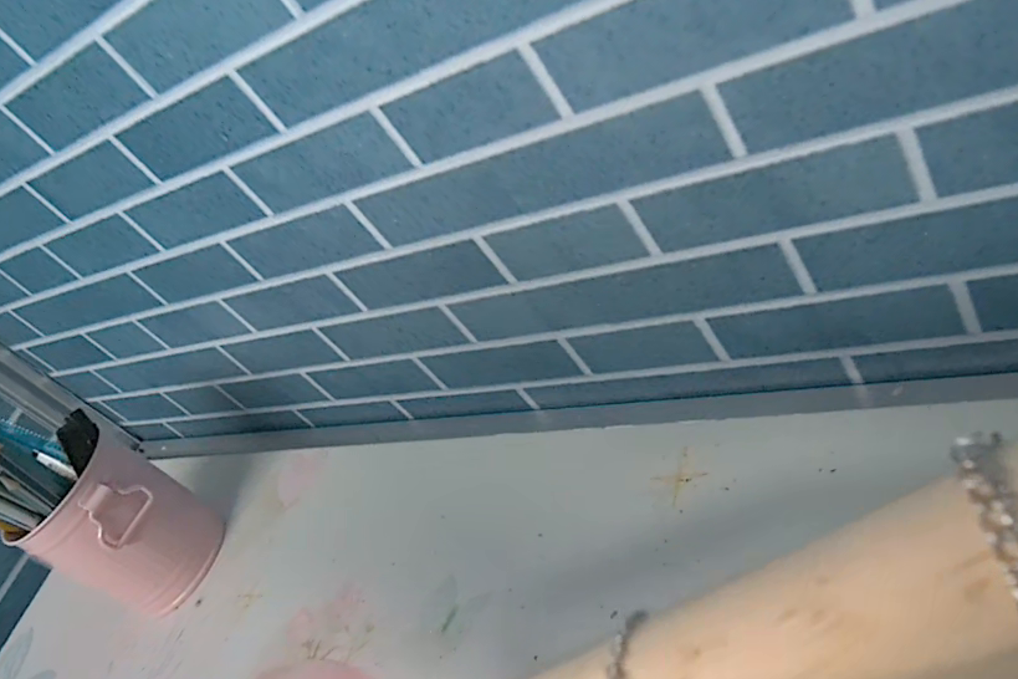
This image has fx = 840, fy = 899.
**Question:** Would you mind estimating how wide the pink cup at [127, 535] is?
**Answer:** ~11.3 centimeters

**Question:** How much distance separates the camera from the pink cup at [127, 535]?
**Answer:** ~59.3 centimeters

